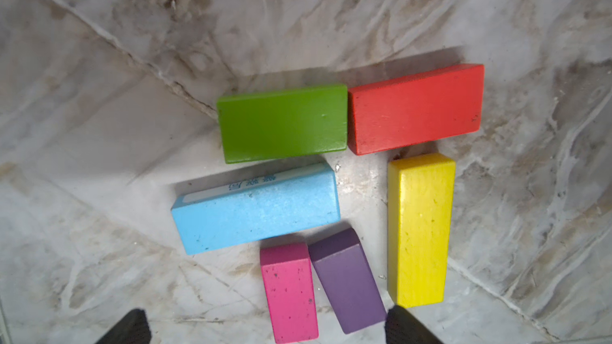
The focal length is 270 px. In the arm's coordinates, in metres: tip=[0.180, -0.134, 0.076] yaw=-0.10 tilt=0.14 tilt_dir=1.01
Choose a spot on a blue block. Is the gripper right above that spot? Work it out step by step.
Blue block: at (289, 201)
Where the gripper would land: (260, 229)
Offset right in the image ≈ 0.015 m
Offset up in the image ≈ 0.016 m
Image right, in the arm's axes = (cos(yaw), sin(yaw)) = (cos(-0.10), sin(-0.10)) = (0.995, -0.100)
Image up, in the arm's axes = (-sin(yaw), cos(yaw)) = (0.100, 0.995)
Move = offset right × image right + offset up × image up = 0.015 × (0.995, -0.100) + 0.016 × (0.100, 0.995) = (0.017, 0.014) m
New position = tip + move = (0.180, -0.134) + (0.017, 0.014) = (0.197, -0.120) m
Length of the move = √(0.017² + 0.014²) = 0.022 m
Lined up (within 0.02 m)? 0.022 ≥ 0.02, so no
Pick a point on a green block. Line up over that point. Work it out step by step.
Green block: at (294, 122)
Where the gripper would land: (260, 229)
Offset right in the image ≈ 0.017 m
Offset up in the image ≈ 0.054 m
Image right, in the arm's axes = (cos(yaw), sin(yaw)) = (cos(-0.10), sin(-0.10)) = (0.995, -0.100)
Image up, in the arm's axes = (-sin(yaw), cos(yaw)) = (0.100, 0.995)
Move = offset right × image right + offset up × image up = 0.017 × (0.995, -0.100) + 0.054 × (0.100, 0.995) = (0.022, 0.052) m
New position = tip + move = (0.180, -0.134) + (0.022, 0.052) = (0.202, -0.082) m
Length of the move = √(0.022² + 0.052²) = 0.056 m
Lined up to begin with (within 0.02 m)? 0.056 ≥ 0.02, so no
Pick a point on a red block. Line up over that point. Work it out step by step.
Red block: at (424, 107)
Where the gripper would land: (260, 229)
Offset right in the image ≈ 0.077 m
Offset up in the image ≈ 0.061 m
Image right, in the arm's axes = (cos(yaw), sin(yaw)) = (cos(-0.10), sin(-0.10)) = (0.995, -0.100)
Image up, in the arm's axes = (-sin(yaw), cos(yaw)) = (0.100, 0.995)
Move = offset right × image right + offset up × image up = 0.077 × (0.995, -0.100) + 0.061 × (0.100, 0.995) = (0.083, 0.053) m
New position = tip + move = (0.180, -0.134) + (0.083, 0.053) = (0.263, -0.081) m
Length of the move = √(0.083² + 0.053²) = 0.098 m
Lined up to begin with (within 0.02 m)? 0.098 ≥ 0.02, so no
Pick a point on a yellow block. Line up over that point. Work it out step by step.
Yellow block: at (421, 178)
Where the gripper would land: (260, 229)
Offset right in the image ≈ 0.085 m
Offset up in the image ≈ 0.026 m
Image right, in the arm's axes = (cos(yaw), sin(yaw)) = (cos(-0.10), sin(-0.10)) = (0.995, -0.100)
Image up, in the arm's axes = (-sin(yaw), cos(yaw)) = (0.100, 0.995)
Move = offset right × image right + offset up × image up = 0.085 × (0.995, -0.100) + 0.026 × (0.100, 0.995) = (0.087, 0.017) m
New position = tip + move = (0.180, -0.134) + (0.087, 0.017) = (0.267, -0.117) m
Length of the move = √(0.087² + 0.017²) = 0.089 m
Lined up to begin with (within 0.02 m)? 0.089 ≥ 0.02, so no
